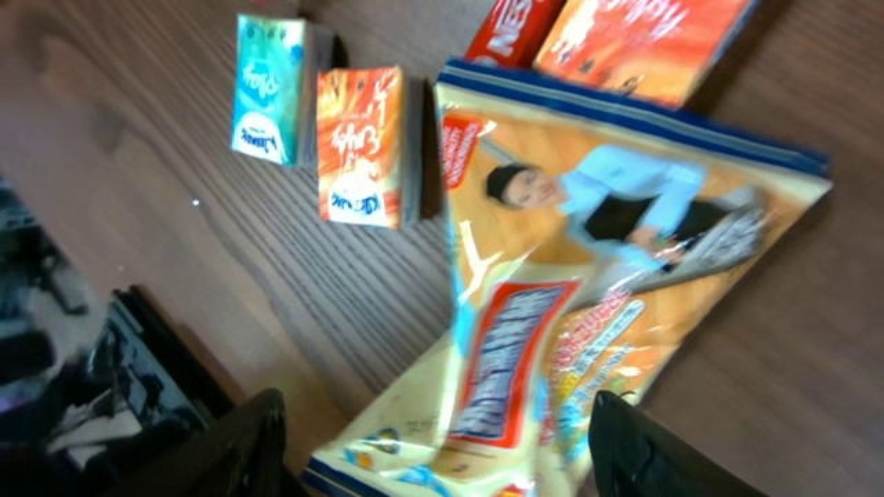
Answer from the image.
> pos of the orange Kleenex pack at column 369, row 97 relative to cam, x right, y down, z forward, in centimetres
(-3.1, -6.8, 20.4)
